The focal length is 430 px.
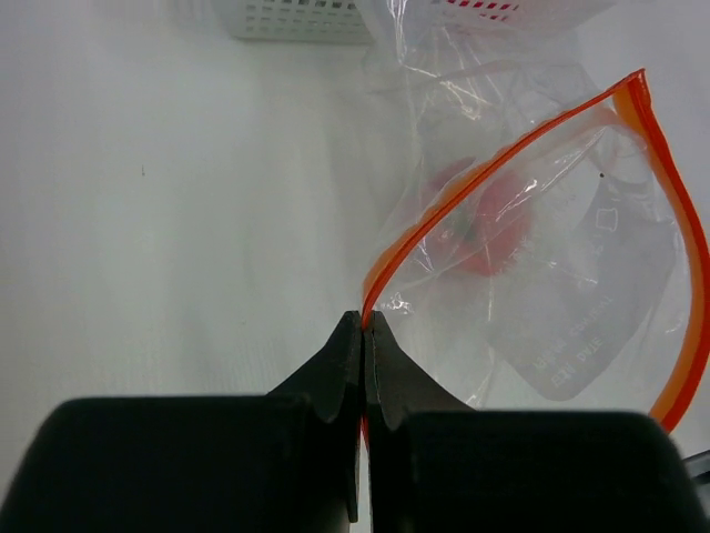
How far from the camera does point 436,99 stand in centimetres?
34.6

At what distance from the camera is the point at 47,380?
24.0 centimetres

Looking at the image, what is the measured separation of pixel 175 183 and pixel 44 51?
11.9 cm

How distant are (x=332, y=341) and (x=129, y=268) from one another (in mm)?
201

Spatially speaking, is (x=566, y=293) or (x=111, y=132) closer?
(x=111, y=132)

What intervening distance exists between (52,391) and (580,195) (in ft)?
1.28

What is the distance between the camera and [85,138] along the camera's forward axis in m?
0.27

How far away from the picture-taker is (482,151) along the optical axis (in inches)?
13.53

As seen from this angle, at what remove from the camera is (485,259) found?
0.32m

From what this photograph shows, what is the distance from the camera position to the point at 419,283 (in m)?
0.30

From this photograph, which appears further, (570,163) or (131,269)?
(570,163)

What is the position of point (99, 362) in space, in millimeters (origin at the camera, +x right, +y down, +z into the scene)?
(-152, 55, 249)

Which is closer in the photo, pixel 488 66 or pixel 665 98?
pixel 488 66

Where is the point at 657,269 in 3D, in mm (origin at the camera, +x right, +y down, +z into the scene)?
(246, 2, 356)

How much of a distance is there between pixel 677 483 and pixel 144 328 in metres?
0.28

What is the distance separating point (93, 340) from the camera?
0.821 feet

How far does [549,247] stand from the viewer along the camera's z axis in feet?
1.11
